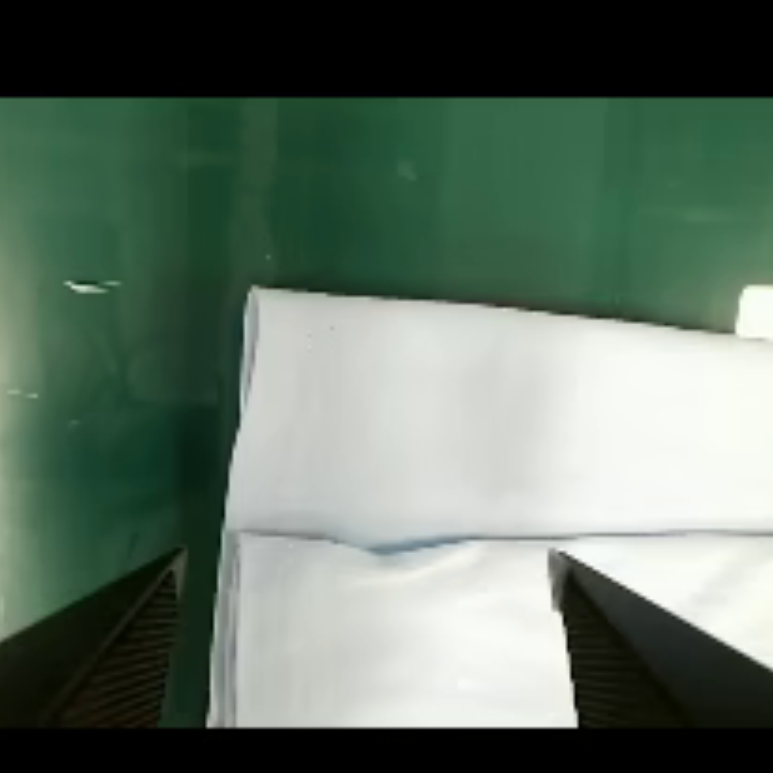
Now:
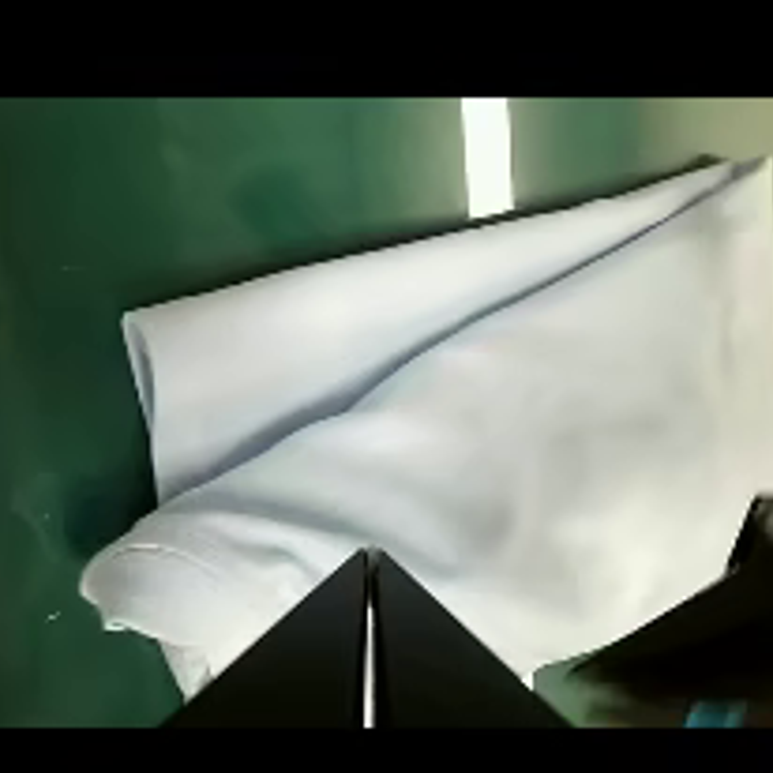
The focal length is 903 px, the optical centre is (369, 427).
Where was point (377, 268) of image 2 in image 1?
[576, 337]
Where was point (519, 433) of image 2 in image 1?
[709, 595]
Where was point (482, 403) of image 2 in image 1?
[669, 541]
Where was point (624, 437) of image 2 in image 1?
out of view
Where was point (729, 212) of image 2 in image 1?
out of view
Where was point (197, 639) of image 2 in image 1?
[255, 698]
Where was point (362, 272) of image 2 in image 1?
[557, 336]
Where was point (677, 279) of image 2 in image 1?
out of view
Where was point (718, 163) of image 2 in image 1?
out of view
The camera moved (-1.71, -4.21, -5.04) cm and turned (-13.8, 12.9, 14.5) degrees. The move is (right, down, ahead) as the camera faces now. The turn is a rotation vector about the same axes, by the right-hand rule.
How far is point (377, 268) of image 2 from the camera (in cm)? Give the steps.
Same point in image 1: (576, 337)
Lens distortion: small
Without the rotation = (576, 337) rotated by (13.8, -12.9, -14.5) degrees = (318, 88)
Shift in y = 88 − 268 = -180 px
Pixels from centre = 88 − 427 = -339 px
Depth = (focal length × move down − pixels from centre × move ahead) / shift = (903 × (-4.21) − (-339) × (-5.04)) / (-180) = (-3801.63 − 1708.56) / (-180) = -5510.19 / (-180) = 30.6 cm
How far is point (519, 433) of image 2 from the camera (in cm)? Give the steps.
Same point in image 1: (709, 595)
Lens distortion: small
Without the rotation = (709, 595) rotated by (13.8, -12.9, -14.5) degrees = (494, 314)
Shift in y = 314 − 433 = -119 px
Pixels from centre = 314 − 427 = -113 px
Depth = (focal length × move down − pixels from centre × move ahead) / shift = (903 × (-4.21) − (-113) × (-5.04)) / (-119) = (-3801.63 − 569.52) / (-119) = -4371.15 / (-119) = 36.7 cm
